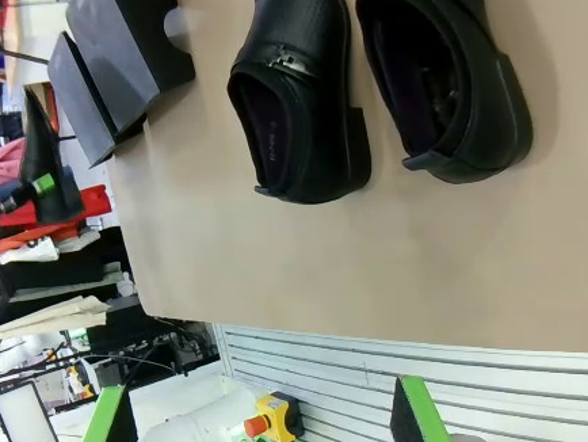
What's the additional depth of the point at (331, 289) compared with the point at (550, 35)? 24.6 centimeters.
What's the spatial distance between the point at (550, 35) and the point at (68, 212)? 83.2 centimeters.
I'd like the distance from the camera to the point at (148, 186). 91.1 centimeters.
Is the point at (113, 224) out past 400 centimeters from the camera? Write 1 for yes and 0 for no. 0
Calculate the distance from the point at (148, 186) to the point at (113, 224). 147.0 centimeters.
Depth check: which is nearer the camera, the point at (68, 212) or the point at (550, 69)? The point at (550, 69).
